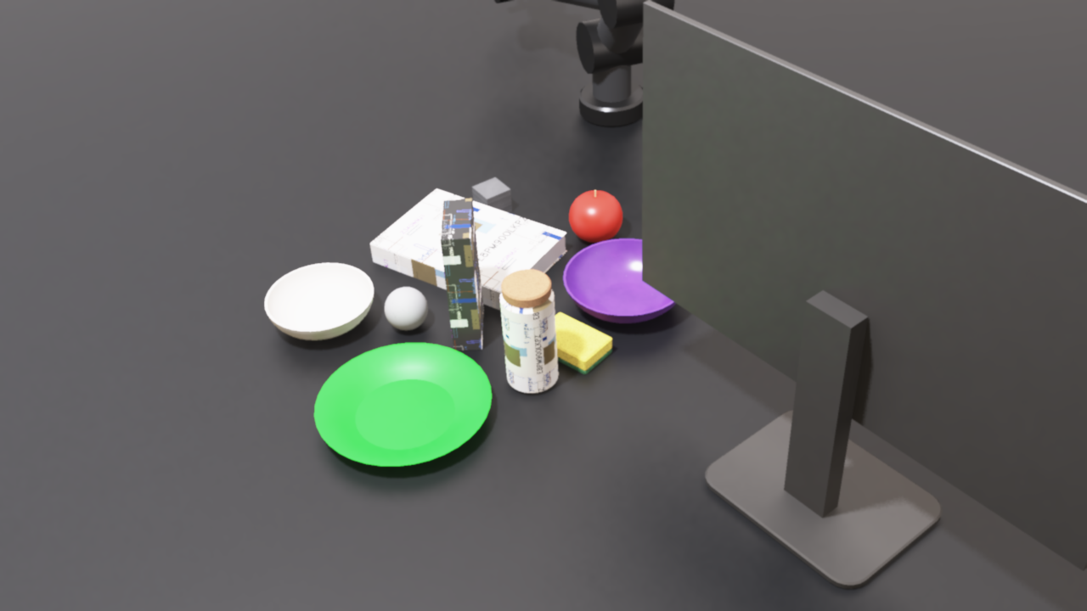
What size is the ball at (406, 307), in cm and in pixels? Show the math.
True size ≈ 5.5 cm
Edge pixels: (406, 287), (406, 329)
Size in pixels = 329 − 287 = 42 px
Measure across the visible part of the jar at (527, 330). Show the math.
True size ≈ 6.3 cm
Edge pixels: (502, 332), (555, 329)
Size in pixels = √((555 − 502)² + (332 − 329)²) = 53 px
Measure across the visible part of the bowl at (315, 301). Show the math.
True size ≈ 14.2 cm
Edge pixels: (265, 308), (372, 295)
Size in pixels = √((372 − 265)² + (308 − 295)²) = 108 px
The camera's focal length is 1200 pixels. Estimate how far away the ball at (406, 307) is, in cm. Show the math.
Distance = focal length × true size ÷ size in pixels = 1200 × 5.5 ÷ 42 = 157.1 cm
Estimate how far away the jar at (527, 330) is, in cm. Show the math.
Distance = focal length × true size ÷ size in pixels = 1200 × 6.3 ÷ 53 = 142.6 cm
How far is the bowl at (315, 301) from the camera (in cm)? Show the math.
Distance = focal length × true size ÷ size in pixels = 1200 × 14.2 ÷ 108 = 157.8 cm
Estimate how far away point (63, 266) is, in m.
1.739
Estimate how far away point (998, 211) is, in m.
0.968
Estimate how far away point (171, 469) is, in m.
1.416
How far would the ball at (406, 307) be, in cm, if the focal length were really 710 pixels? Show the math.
Distance = focal length × true size ÷ size in pixels = 710 × 5.5 ÷ 42 = 93.0 cm
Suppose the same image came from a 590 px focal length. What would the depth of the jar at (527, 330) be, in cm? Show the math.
Distance = focal length × true size ÷ size in pixels = 590 × 6.3 ÷ 53 = 70.1 cm
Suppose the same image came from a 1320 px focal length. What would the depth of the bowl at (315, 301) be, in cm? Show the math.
Distance = focal length × true size ÷ size in pixels = 1320 × 14.2 ÷ 108 = 173.6 cm
